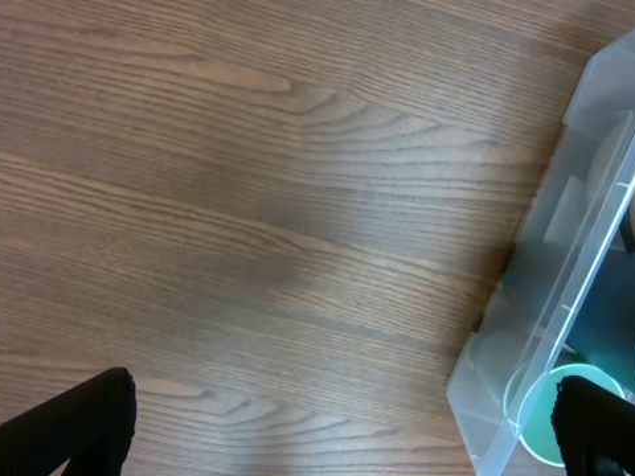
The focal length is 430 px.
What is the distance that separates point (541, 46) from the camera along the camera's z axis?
1.171ft

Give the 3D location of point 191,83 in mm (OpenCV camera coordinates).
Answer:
(-105, -129, 367)

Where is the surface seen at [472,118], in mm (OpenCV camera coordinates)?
(136, -105, 366)

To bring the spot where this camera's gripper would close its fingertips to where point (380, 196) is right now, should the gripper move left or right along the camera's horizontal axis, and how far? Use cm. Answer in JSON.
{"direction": "right", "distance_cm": 5.0}

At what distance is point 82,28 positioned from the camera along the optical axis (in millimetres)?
363

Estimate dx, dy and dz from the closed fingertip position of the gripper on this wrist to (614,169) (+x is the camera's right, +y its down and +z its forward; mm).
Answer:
(175, -76, 153)

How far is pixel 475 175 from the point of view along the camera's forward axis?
1.223 ft

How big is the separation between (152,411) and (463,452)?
30.1 centimetres

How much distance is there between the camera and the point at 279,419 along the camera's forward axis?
408mm

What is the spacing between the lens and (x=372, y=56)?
0.361 meters

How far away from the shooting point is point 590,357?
267 mm

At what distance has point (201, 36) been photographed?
36.2 centimetres

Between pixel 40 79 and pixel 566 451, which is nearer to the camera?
pixel 566 451

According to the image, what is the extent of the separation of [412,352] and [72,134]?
35.3 cm

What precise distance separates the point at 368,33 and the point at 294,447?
0.382 metres

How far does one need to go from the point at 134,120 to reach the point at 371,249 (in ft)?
0.752

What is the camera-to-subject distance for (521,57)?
359mm

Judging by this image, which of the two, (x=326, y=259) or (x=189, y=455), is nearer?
(x=326, y=259)

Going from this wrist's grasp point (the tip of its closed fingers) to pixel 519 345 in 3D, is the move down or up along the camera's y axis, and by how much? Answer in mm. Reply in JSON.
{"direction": "down", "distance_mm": 42}

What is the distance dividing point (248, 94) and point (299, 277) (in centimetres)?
16.3

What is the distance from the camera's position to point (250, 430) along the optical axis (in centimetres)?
41.0

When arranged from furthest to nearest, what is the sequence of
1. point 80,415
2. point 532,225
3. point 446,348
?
point 446,348, point 532,225, point 80,415

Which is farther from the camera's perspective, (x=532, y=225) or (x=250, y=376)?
(x=250, y=376)

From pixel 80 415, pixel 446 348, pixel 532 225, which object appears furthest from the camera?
pixel 446 348

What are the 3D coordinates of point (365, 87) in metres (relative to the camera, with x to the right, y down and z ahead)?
(0.042, -0.128, 0.365)

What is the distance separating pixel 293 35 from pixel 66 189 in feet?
0.763

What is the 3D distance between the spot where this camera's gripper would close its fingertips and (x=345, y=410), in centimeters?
33.8
